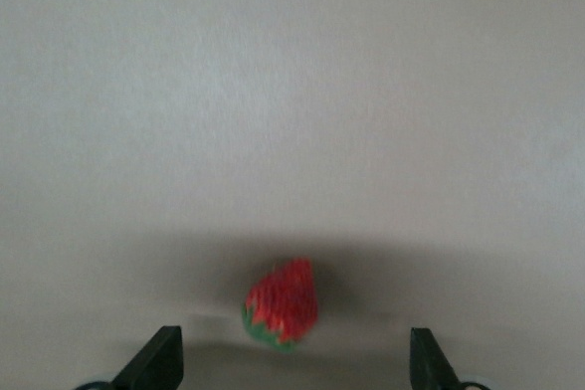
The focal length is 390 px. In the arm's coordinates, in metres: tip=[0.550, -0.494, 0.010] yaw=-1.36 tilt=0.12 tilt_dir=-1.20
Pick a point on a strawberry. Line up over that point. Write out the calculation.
Strawberry: pixel (280, 307)
Spot straight below the gripper: (297, 336)
Offset right in the image: about -0.007 m
Offset up in the image: about 0.014 m
Image right, in the arm's axes = (cos(yaw), sin(yaw)) = (cos(-1.36), sin(-1.36)) = (0.209, -0.978)
Image up, in the arm's axes = (-sin(yaw), cos(yaw)) = (0.978, 0.209)
Move = offset right * image right + offset up * image up = -0.007 * (0.209, -0.978) + 0.014 * (0.978, 0.209) = (0.012, 0.010) m
Goal = tip + move = (0.550, -0.494) + (0.012, 0.010) = (0.562, -0.484) m
Length of the move = sqrt(0.012^2 + 0.010^2) = 0.016 m
Lined up already (within 0.02 m)? 0.016 < 0.02, so yes
